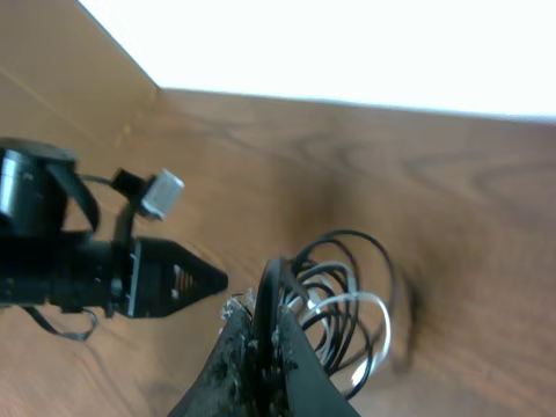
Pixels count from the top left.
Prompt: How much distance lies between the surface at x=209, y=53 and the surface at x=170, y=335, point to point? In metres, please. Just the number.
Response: 0.531

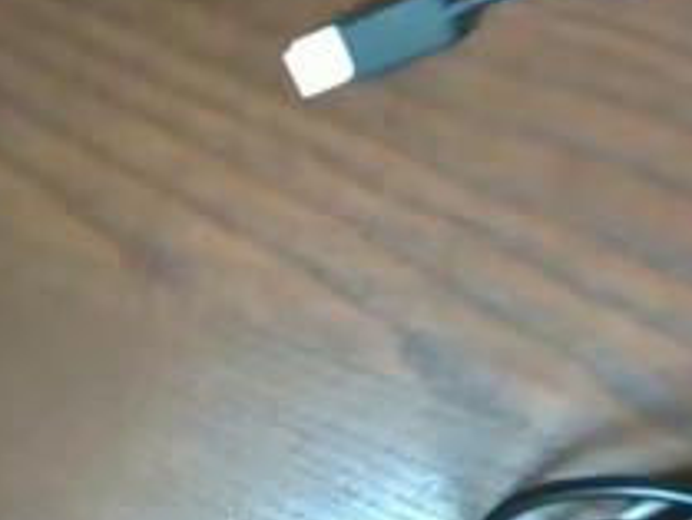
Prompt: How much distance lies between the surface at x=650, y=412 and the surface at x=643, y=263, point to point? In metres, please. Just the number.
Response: 0.033

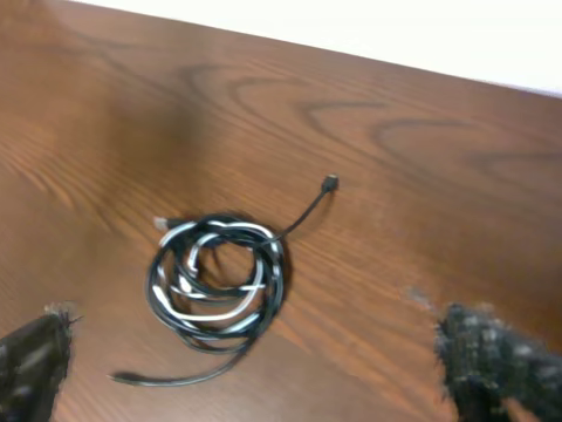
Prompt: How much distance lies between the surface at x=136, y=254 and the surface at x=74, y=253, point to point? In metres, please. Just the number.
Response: 0.086

